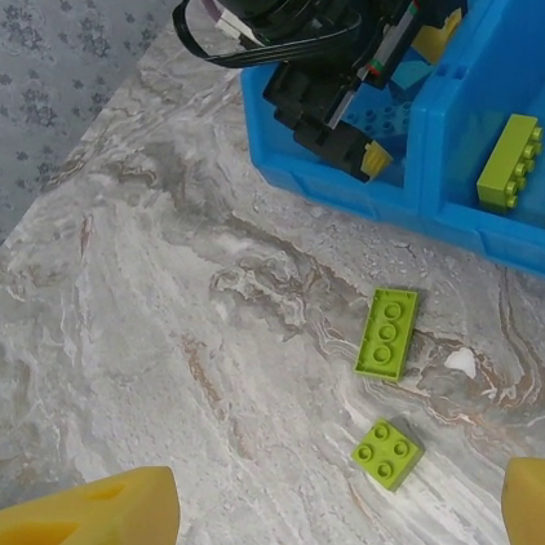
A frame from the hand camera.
Input: Project the fingertip-to-long lime green brick near (x=388, y=332) vector onto the approach axis: how long is it? Reply in plain English.
Output: 24 centimeters from the fingertips.
Input: Is the long lime green brick near (x=388, y=332) within 5 centimeters of the gripper's line of approach? Reply YES or NO.
Output: NO
Input: How far should the end effector advance along its axis to be level with the small square lime green brick near (x=388, y=452)? Reply in plain English.
Output: Roughly 17 centimeters ahead of the tips.
Input: How far to the left or right of where the gripper is pointing is the small square lime green brick near (x=388, y=452)? Reply in plain English.
Output: Probably 3 centimeters to the right.
